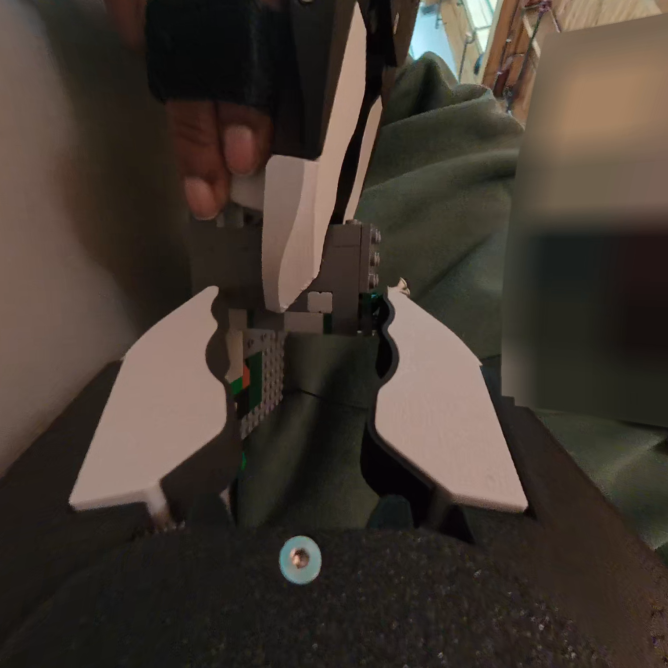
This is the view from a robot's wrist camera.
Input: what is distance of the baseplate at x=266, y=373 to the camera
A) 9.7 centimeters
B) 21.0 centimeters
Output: B
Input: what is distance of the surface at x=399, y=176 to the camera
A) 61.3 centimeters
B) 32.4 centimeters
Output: B
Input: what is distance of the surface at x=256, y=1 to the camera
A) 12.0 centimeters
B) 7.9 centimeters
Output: B
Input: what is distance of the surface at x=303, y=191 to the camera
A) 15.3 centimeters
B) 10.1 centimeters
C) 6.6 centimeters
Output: B
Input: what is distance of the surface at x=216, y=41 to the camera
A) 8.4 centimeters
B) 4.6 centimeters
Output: A
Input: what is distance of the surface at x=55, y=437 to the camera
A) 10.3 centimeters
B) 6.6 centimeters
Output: B
